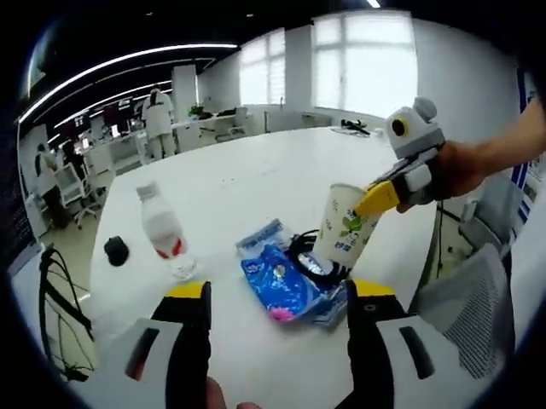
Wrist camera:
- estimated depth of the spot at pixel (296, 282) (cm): 24
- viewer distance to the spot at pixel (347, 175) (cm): 65
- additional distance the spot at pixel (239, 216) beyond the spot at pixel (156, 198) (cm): 23
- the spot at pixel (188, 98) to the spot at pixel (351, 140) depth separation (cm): 353
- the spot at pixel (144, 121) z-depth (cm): 195
